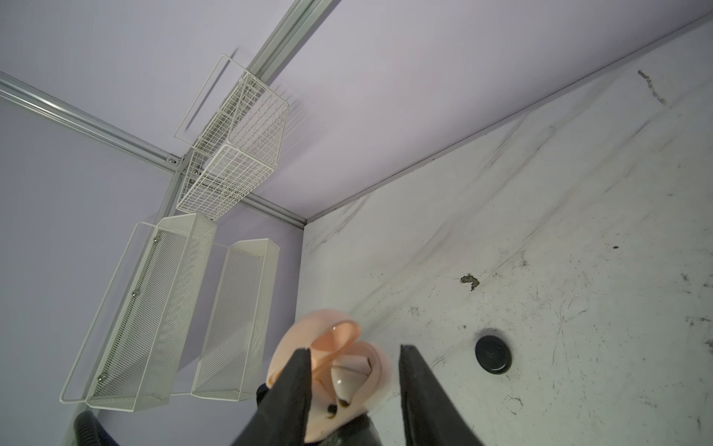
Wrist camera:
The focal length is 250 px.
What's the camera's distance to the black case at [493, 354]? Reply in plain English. From where the picture was taken, the black case at [493, 354] is about 370 millimetres away.
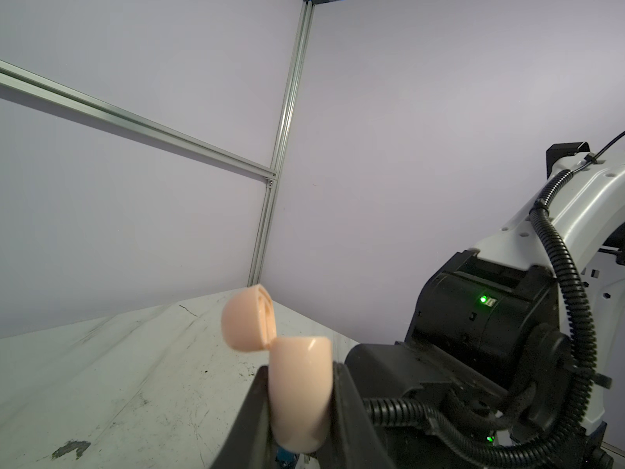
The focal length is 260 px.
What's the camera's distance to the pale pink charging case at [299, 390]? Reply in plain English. From where the picture was taken, the pale pink charging case at [299, 390] is about 76 millimetres away.
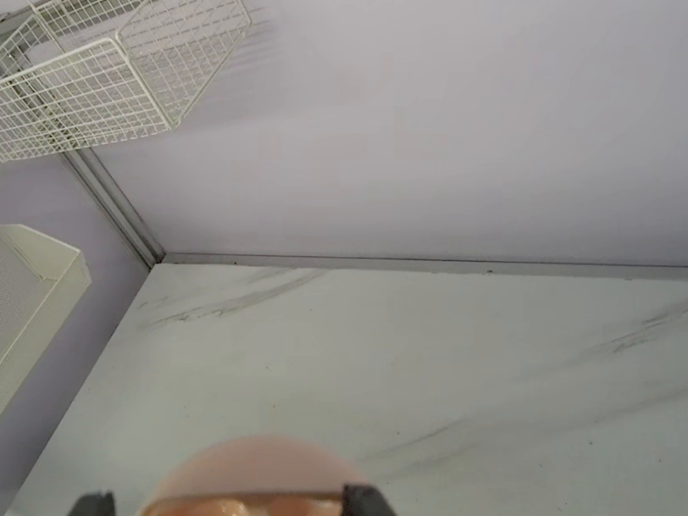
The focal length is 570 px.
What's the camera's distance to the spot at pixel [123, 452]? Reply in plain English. From where the picture was taken, the spot at pixel [123, 452] is about 653 millimetres away.
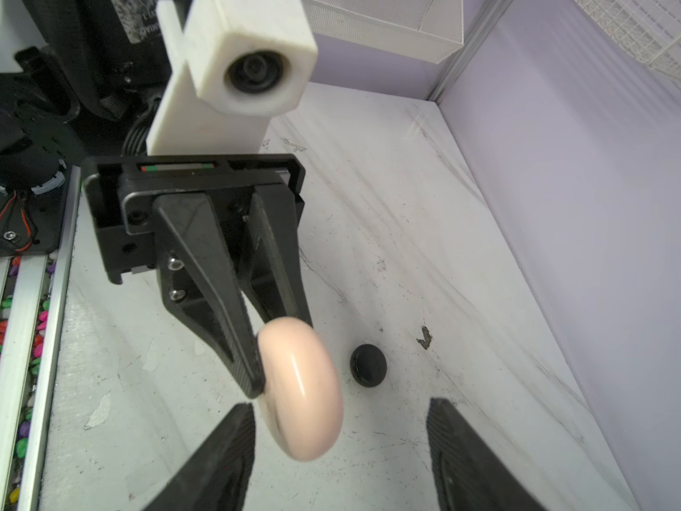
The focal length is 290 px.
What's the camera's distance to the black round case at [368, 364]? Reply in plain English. From where the picture was taken, the black round case at [368, 364] is about 377 millimetres away.
